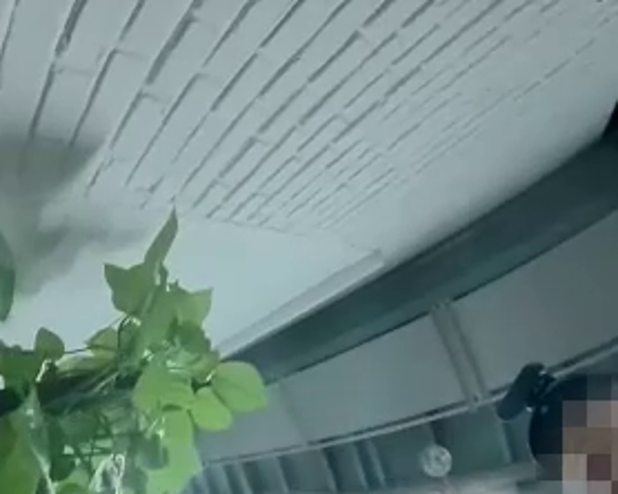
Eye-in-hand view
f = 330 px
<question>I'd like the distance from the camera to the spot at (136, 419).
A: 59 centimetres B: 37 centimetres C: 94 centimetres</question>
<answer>A</answer>
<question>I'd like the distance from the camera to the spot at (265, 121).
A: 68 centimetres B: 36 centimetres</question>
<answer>A</answer>
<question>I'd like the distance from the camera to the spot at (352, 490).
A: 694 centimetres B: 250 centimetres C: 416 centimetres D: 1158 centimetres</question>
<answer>B</answer>
